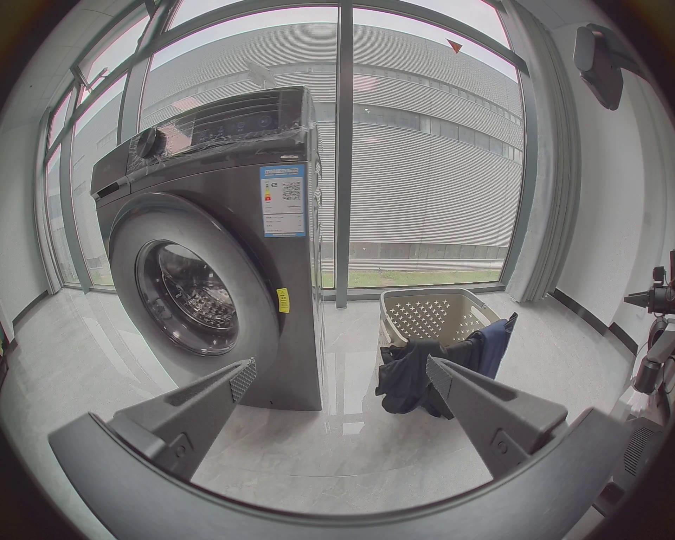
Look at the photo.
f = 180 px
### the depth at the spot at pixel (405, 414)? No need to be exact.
0.51 m.

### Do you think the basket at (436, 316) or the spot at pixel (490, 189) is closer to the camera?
The basket at (436, 316).

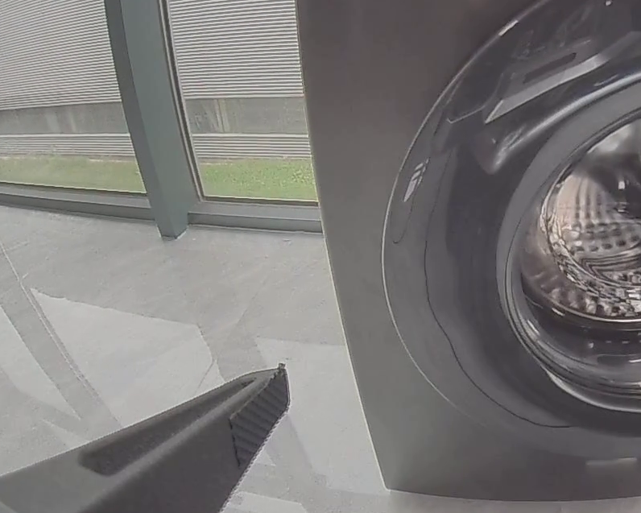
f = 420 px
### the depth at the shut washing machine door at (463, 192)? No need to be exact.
0.25 m.

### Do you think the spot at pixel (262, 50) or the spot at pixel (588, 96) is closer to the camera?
The spot at pixel (588, 96).

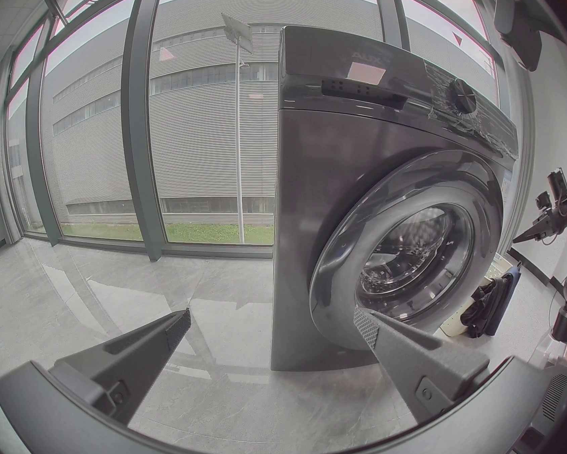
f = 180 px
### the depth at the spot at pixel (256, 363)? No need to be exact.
0.52 m.

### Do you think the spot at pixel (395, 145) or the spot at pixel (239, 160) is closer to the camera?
The spot at pixel (395, 145).

